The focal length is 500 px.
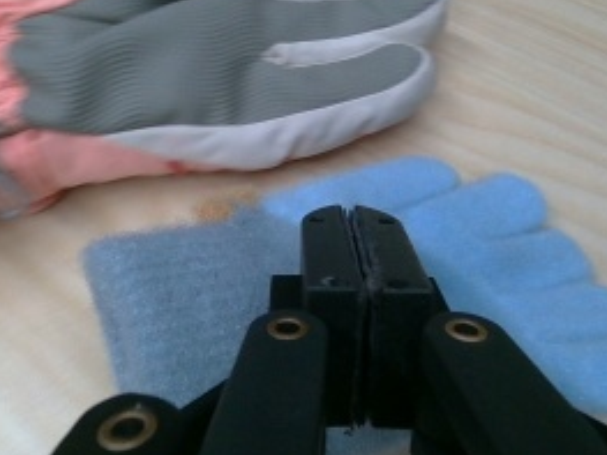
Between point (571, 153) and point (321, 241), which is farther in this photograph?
point (571, 153)

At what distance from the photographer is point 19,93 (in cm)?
14.1

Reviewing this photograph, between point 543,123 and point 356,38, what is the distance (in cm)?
7.2

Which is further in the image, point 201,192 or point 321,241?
point 201,192

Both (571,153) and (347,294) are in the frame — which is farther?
(571,153)

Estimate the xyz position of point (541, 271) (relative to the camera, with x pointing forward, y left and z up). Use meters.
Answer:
(0.126, -0.059, -0.011)

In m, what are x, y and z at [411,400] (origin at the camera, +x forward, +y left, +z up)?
(0.078, -0.017, -0.027)

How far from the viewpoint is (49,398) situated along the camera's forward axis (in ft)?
0.452

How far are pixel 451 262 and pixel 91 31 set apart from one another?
0.406ft

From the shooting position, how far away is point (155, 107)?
143 mm

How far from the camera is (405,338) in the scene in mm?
77

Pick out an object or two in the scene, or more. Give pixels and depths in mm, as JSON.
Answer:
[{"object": "pink-and-grey glove", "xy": [190, 72], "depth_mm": 147}, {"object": "blue glove", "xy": [504, 245], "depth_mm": 130}]

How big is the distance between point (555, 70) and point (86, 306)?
7.10 inches

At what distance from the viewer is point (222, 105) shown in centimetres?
15.0

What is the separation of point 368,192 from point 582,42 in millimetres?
112

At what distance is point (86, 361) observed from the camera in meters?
0.142

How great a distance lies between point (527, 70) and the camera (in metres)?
0.184

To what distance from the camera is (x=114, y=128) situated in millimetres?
143
